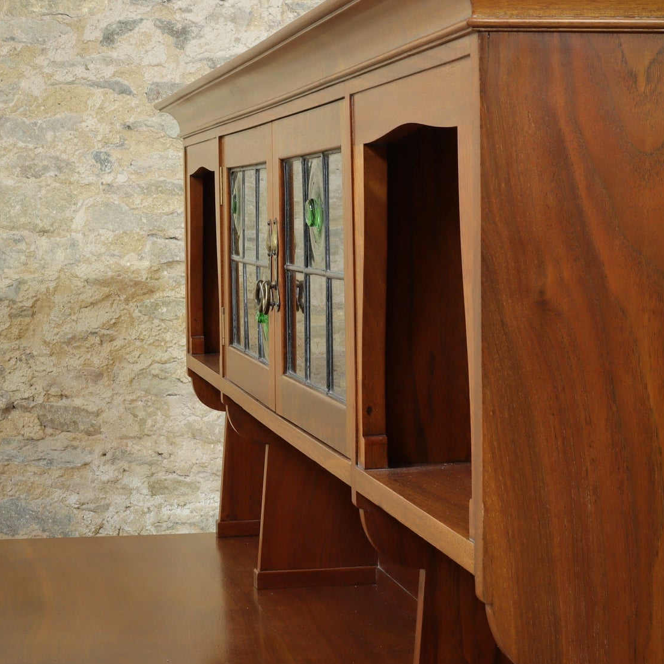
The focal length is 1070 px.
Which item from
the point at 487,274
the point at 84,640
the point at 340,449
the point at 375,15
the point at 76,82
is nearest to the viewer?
the point at 487,274

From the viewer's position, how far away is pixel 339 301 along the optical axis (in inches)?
50.4

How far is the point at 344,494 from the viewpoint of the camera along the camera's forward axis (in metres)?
2.02

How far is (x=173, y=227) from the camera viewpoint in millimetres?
3230

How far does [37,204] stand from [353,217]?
223 cm

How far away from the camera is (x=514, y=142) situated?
849 millimetres

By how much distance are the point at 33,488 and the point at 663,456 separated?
267 centimetres

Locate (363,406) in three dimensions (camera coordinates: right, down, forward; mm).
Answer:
(34, 81, 1169)

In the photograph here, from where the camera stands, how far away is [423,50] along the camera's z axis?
0.95m

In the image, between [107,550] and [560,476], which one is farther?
[107,550]

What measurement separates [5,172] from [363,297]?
2309 millimetres

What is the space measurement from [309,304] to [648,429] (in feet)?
2.01

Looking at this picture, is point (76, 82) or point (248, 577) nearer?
point (248, 577)

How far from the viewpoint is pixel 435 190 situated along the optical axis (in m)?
1.22

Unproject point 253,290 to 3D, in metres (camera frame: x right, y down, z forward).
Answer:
(-0.13, -0.07, 1.73)

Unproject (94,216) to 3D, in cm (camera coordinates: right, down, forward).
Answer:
(-71, -35, 321)

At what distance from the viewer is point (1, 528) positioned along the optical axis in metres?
3.25

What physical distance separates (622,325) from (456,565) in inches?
20.4

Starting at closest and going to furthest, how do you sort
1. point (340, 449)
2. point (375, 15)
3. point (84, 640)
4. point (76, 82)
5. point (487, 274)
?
point (487, 274), point (375, 15), point (340, 449), point (84, 640), point (76, 82)

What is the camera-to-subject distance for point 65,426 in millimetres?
3245

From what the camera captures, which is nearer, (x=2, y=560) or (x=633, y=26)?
(x=633, y=26)

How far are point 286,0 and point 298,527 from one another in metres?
1.77

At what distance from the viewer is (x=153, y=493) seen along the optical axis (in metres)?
3.26
